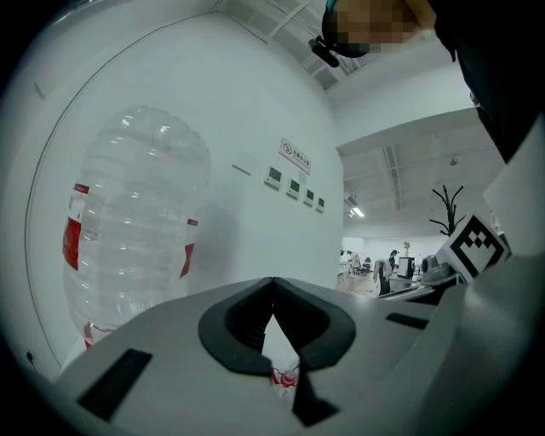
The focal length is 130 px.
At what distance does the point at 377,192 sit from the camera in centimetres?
365.7

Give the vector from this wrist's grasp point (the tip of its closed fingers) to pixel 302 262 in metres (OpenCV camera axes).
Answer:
(0.158, 0.193, 0.547)

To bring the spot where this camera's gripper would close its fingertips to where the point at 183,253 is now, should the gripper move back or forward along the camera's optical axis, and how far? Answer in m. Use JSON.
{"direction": "forward", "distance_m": 0.060}

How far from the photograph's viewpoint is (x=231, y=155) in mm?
455

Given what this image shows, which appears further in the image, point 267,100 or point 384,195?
point 384,195

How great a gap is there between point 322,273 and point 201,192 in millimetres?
836

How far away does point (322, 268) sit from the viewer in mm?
774

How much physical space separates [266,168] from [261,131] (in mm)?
193

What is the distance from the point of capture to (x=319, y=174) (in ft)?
2.751

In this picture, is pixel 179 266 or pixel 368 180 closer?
pixel 179 266

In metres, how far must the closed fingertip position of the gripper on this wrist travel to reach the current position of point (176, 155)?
0.213

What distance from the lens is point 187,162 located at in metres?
0.174

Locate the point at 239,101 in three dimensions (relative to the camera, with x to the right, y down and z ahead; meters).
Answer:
(-0.153, -0.552, 0.481)

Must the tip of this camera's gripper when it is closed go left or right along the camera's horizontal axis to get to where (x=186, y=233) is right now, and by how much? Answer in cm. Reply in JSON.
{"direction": "left", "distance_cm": 14.0}

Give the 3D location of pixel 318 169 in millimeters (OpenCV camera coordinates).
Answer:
(320, -327, 831)

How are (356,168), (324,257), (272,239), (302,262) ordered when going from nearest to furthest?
(272,239), (302,262), (324,257), (356,168)

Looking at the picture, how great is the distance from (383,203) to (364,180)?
5.984 feet

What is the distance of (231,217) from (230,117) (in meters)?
0.431

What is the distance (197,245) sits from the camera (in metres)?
0.363

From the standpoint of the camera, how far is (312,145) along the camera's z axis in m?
0.818

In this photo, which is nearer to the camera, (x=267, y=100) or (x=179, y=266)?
(x=179, y=266)

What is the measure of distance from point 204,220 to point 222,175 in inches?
6.68

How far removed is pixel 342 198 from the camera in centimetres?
107.2

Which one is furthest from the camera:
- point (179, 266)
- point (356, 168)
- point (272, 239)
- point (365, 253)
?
point (365, 253)

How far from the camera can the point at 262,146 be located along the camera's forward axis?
0.551 metres

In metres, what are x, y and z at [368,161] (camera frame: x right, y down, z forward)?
(2.485, -1.435, 2.695)

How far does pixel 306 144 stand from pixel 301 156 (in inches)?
5.12
